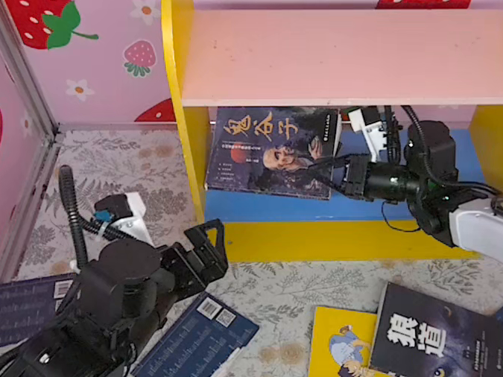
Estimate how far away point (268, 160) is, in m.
0.896
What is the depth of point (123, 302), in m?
0.506
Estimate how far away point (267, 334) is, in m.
0.930
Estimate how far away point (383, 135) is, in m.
0.851
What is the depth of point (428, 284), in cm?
98.8
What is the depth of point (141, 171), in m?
1.163
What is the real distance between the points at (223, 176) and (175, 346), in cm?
29.5
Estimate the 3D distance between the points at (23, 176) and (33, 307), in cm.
36.6
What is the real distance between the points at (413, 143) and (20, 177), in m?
0.875
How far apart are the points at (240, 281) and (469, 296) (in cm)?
41.2
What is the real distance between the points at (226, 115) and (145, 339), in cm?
46.1
